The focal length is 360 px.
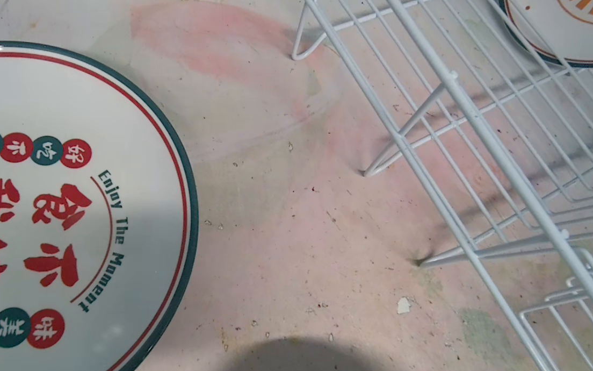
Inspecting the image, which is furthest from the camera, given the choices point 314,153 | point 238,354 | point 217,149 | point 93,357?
point 314,153

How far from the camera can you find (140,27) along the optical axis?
291mm

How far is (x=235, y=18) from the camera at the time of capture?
1.075 feet

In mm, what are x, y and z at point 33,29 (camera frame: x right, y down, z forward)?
(-203, -112, 258)

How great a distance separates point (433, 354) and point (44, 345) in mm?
246

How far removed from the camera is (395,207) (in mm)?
301

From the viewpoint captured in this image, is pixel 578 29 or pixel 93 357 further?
pixel 578 29

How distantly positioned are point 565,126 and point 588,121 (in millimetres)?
26

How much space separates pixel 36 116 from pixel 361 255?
0.233 meters

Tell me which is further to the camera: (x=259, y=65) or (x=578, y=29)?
(x=578, y=29)

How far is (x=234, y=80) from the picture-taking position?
0.299 metres

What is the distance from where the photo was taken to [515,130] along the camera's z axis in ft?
1.214

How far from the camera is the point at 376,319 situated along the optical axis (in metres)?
0.257

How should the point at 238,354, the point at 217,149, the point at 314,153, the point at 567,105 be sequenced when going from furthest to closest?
the point at 567,105 → the point at 314,153 → the point at 217,149 → the point at 238,354

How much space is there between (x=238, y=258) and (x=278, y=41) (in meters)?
0.188

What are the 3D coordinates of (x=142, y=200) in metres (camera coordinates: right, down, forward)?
(-0.091, 0.009, 0.199)

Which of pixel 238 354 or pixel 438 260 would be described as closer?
pixel 238 354

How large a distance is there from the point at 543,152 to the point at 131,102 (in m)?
0.357

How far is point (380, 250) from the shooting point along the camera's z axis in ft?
0.922

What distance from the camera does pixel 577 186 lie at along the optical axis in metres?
0.373

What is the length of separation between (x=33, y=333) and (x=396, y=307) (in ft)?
0.753

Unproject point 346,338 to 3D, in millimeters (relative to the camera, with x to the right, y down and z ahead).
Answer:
(31, 97, 244)

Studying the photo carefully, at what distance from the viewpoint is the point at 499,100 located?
1.256 feet
